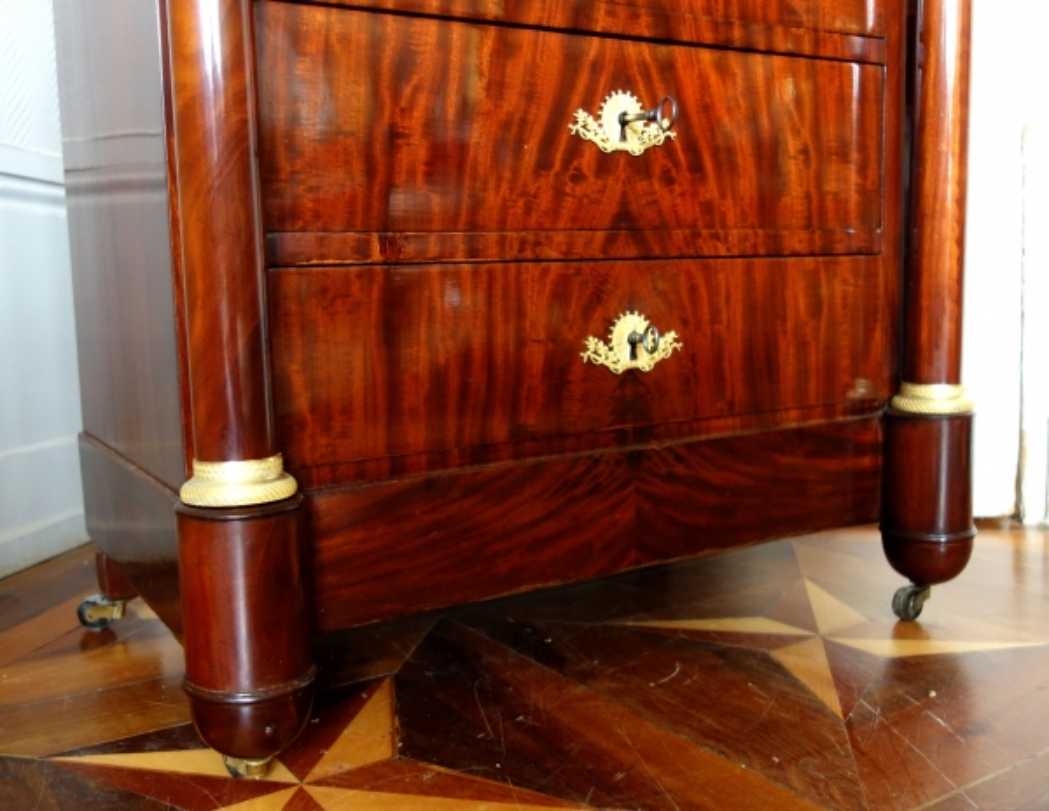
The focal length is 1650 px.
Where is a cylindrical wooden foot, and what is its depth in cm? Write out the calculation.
Position in the image: (243, 628)
Opposite edges: (236, 509), (254, 761)
Span in the image = sqrt((254 - 236)^2 + (761 - 509)^2) = 253 px
Real span ≈ 19.9 cm
Distance = focal length * real span / span in the image = 1650 * 19.9 / 253 = 129.8 cm
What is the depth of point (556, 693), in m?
1.514
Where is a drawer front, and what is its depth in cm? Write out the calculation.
Position in the image: (537, 341)
Opposite edges: (275, 367), (883, 325)
Span in the image = sqrt((883 - 275)^2 + (367 - 325)^2) = 609 px
Real span ≈ 52.9 cm
Distance = focal length * real span / span in the image = 1650 * 52.9 / 609 = 143.3 cm
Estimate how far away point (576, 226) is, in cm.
143.6
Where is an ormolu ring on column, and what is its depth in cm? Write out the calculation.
Position in the image: (238, 483)
Opposite edges: (182, 488), (294, 479)
Span in the image = sqrt((294 - 182)^2 + (488 - 479)^2) = 112 px
Real span ≈ 8.8 cm
Distance = focal length * real span / span in the image = 1650 * 8.8 / 112 = 129.6 cm
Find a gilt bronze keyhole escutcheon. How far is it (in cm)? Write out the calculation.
Position in the image: (626, 124)
Opposite edges: (569, 128), (675, 119)
Span in the image = sqrt((675 - 569)^2 + (128 - 119)^2) = 106 px
Real span ≈ 9.4 cm
Distance = focal length * real span / span in the image = 1650 * 9.4 / 106 = 146.3 cm
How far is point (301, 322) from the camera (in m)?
1.327
